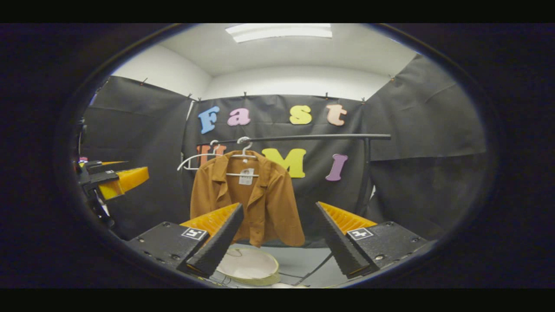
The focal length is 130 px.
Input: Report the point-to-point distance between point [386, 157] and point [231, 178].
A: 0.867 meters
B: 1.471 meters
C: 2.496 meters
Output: A
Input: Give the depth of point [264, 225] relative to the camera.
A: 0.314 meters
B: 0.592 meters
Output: B
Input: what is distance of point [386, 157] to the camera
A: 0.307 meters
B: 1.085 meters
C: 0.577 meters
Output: C
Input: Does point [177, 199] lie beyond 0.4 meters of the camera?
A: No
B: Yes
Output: B
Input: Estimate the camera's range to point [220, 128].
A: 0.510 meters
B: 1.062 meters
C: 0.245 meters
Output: B
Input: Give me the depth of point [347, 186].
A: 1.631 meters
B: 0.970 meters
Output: B
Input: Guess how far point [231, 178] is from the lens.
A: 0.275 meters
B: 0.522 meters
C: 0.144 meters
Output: B
